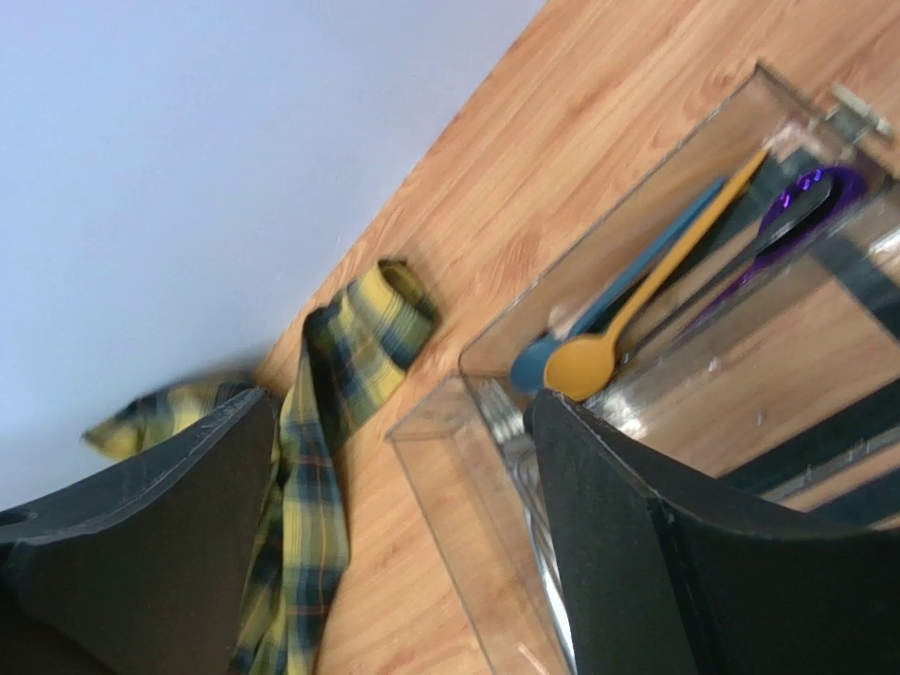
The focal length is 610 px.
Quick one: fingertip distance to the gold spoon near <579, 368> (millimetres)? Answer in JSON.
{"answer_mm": 238}

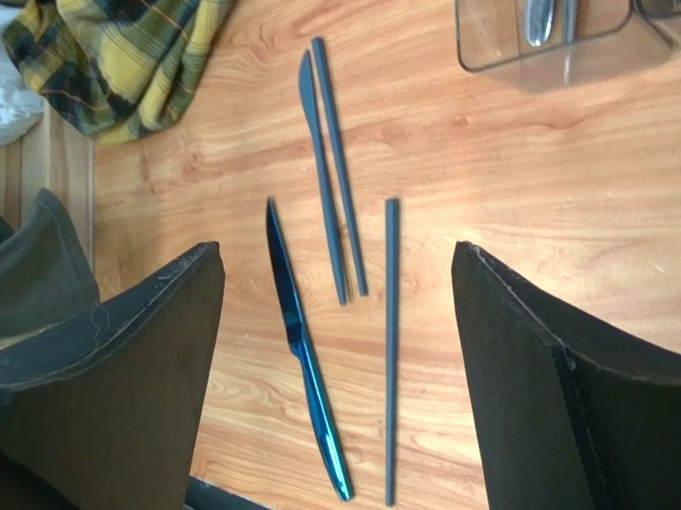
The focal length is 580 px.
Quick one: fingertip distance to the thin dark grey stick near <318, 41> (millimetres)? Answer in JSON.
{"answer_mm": 297}

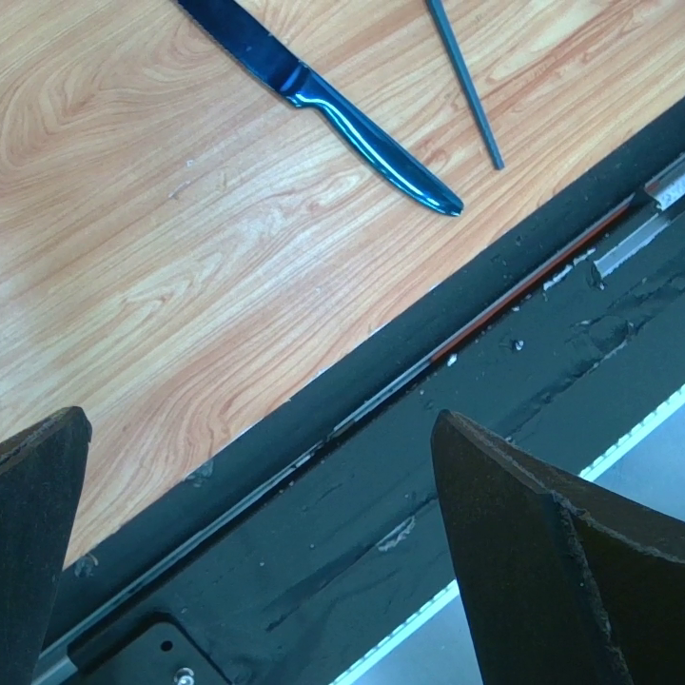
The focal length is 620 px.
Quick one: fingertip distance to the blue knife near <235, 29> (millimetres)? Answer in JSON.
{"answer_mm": 211}

